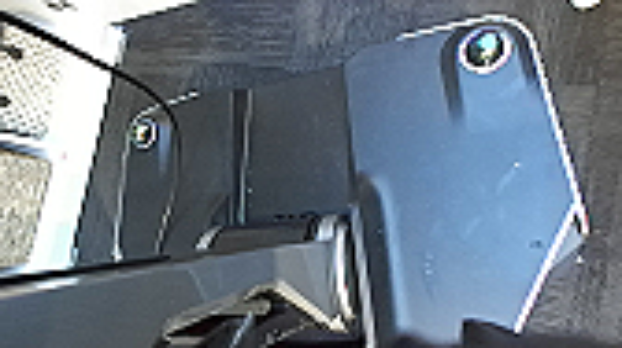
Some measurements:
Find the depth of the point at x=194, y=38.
95.5 centimeters
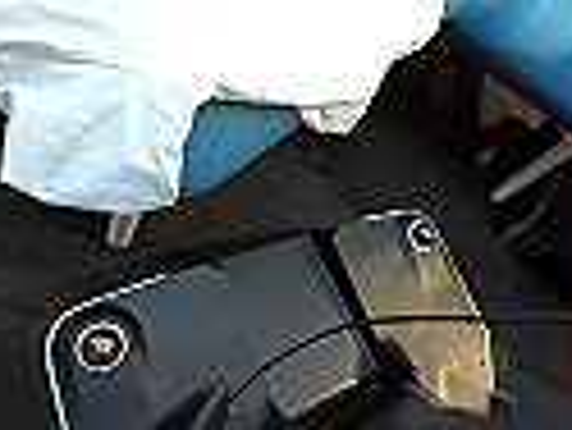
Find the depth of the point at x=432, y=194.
123.2 centimeters
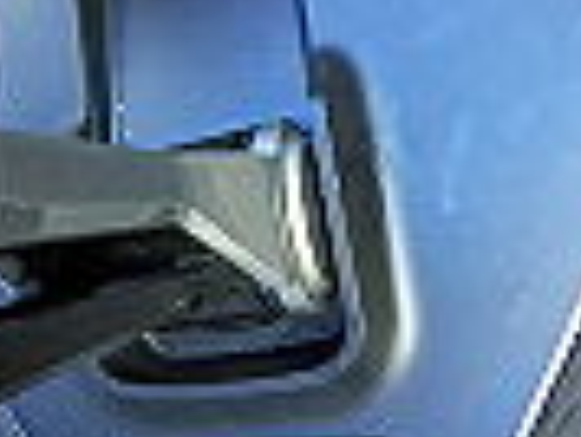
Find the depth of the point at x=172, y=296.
24.8 centimeters
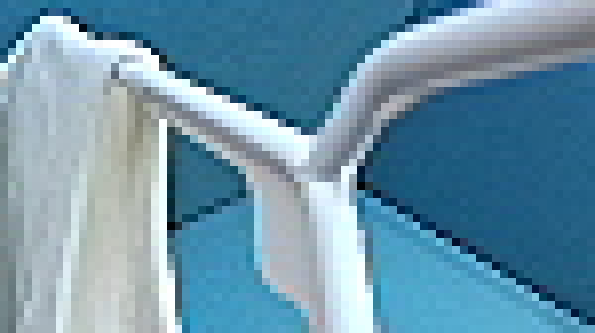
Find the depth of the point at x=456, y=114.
94.2 centimeters
